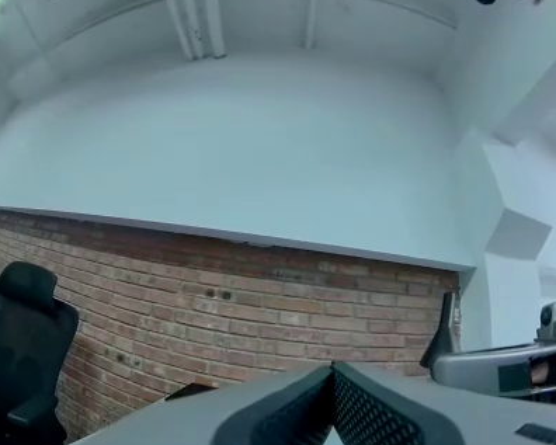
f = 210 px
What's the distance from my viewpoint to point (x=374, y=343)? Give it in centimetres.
That's 67.1 centimetres.
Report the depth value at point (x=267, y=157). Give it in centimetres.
I'd estimate 93.4 centimetres.
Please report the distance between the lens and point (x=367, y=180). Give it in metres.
The depth is 0.855 metres.
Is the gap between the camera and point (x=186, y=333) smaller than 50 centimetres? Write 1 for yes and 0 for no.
0
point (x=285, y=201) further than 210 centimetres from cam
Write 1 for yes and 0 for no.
0
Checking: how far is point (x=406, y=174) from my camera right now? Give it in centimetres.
About 86.5 centimetres from the camera.
